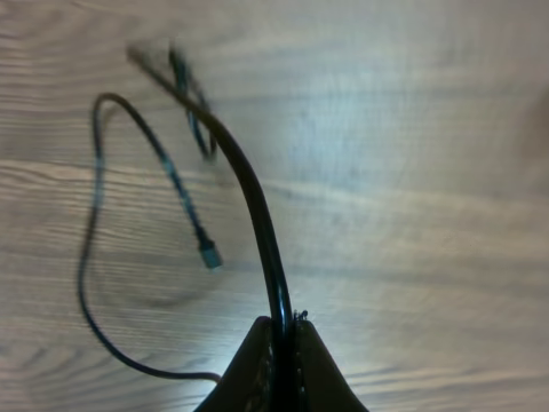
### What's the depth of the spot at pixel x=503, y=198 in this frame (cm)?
About 31.9 cm

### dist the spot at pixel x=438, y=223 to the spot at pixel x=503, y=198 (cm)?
About 6.3 cm

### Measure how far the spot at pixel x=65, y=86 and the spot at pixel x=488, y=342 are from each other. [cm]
About 43.2 cm

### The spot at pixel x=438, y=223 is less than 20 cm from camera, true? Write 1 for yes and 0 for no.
0

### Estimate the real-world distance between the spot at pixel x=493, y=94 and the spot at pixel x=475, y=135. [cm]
About 3.7 cm

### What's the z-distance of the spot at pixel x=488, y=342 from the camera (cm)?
About 33.7 cm

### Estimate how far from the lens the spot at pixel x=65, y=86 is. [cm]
About 30.2 cm

